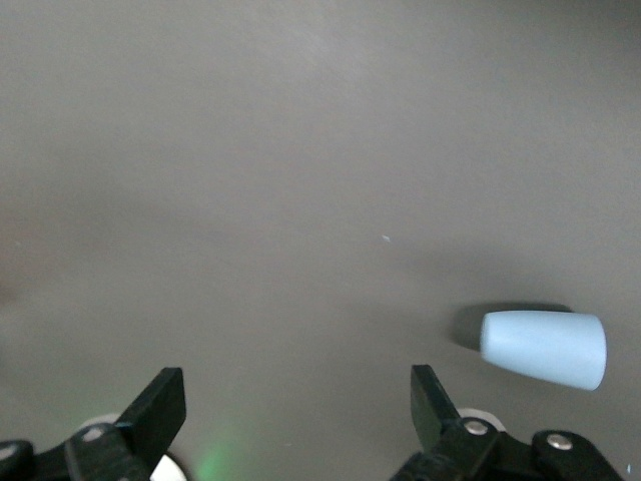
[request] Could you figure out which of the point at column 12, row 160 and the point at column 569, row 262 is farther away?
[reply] The point at column 12, row 160
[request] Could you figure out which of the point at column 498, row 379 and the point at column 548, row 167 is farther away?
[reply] The point at column 498, row 379
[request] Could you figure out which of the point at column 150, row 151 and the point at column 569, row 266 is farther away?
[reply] The point at column 150, row 151
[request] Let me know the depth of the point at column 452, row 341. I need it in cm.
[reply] 47.6cm
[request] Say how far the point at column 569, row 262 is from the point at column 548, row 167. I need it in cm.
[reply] 10.7cm
